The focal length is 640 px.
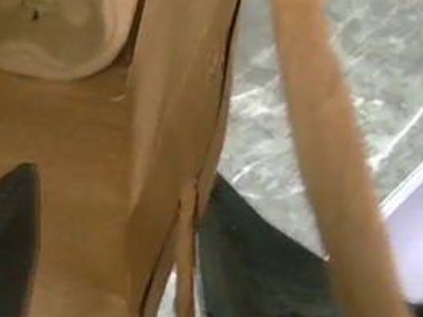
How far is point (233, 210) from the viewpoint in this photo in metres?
0.114

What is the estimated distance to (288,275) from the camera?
87 mm

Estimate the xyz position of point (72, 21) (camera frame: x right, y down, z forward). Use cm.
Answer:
(-6.5, -6.4, 29.2)

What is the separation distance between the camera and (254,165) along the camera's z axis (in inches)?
17.98

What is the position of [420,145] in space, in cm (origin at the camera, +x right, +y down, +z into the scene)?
(14.9, -1.0, 48.2)

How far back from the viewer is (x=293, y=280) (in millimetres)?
84

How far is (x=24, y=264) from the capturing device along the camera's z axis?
0.401 feet

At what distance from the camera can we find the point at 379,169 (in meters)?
0.484

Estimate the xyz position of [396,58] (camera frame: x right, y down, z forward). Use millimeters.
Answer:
(123, -69, 443)

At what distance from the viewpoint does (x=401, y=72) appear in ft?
1.475

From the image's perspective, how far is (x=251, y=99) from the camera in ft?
1.416

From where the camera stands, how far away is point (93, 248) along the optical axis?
19.2 cm
